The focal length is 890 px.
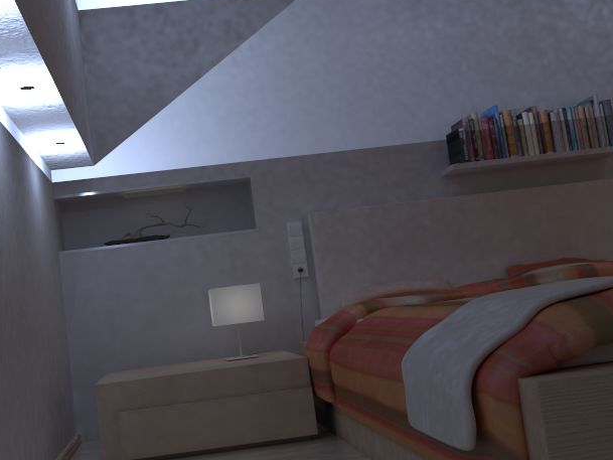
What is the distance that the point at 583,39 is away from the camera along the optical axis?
16.3 ft

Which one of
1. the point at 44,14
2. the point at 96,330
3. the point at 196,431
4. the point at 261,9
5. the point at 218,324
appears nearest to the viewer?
the point at 44,14

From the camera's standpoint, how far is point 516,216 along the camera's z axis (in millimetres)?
4713

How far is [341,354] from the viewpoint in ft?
10.4

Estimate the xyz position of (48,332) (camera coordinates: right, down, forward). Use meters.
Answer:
(-1.10, 0.44, 3.74)

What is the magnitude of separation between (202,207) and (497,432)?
3.34 metres

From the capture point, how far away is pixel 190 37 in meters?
4.65

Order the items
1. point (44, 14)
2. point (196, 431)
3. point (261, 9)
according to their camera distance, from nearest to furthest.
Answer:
point (44, 14)
point (196, 431)
point (261, 9)

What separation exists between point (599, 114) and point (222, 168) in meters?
1.97

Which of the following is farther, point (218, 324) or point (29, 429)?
point (218, 324)

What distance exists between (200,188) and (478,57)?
1663 millimetres

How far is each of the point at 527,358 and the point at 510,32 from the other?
356 cm

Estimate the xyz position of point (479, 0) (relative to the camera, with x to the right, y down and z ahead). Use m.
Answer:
(0.94, -1.25, 4.92)

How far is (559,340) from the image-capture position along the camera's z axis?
1.70 meters

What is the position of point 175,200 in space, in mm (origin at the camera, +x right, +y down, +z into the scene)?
(-718, -160, 4855)

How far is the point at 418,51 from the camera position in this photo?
4.83m

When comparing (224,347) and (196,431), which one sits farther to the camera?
(224,347)

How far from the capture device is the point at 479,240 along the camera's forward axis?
15.3ft

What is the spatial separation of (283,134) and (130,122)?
2.63 ft

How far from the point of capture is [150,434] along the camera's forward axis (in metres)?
3.50

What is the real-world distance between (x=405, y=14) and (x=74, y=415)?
8.89 ft

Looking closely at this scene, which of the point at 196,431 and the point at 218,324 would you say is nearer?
the point at 196,431

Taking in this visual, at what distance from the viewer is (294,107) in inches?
185
